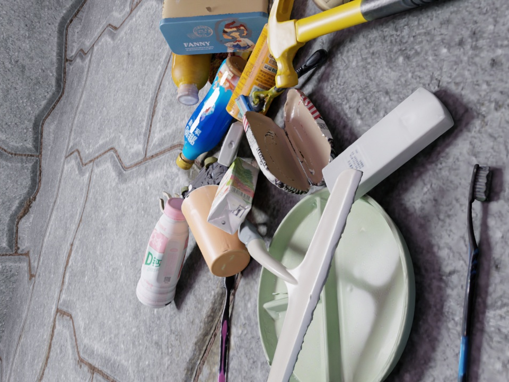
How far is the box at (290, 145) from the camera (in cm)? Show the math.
Endpoints: (284, 104), (325, 185)
Physical size ≈ 11.1 cm
Apparent size = √((325 - 284)² + (185 - 104)²) = 91 px
Focal length ≈ 490 px
Depth = focal length × physical size / apparent size = 490 × 11.1 / 91 = 59.8 cm
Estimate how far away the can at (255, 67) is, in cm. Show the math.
Endpoints: (268, 25), (227, 111)
Physical size ≈ 13.9 cm
Apparent size = √((268 - 227)² + (111 - 25)²) = 95 px
Depth = focal length × physical size / apparent size = 490 × 13.9 / 95 = 71.7 cm
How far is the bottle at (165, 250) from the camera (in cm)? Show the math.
Endpoints: (180, 197), (151, 307)
Physical size ≈ 18.8 cm
Apparent size = √((180 - 151)² + (307 - 197)²) = 114 px
Depth = focal length × physical size / apparent size = 490 × 18.8 / 114 = 80.8 cm
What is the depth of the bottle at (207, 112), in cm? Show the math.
Endpoints: (245, 59), (181, 168)
Physical size ≈ 21.1 cm
Apparent size = √((245 - 181)² + (168 - 59)²) = 126 px
Depth = focal length × physical size / apparent size = 490 × 21.1 / 126 = 82.1 cm
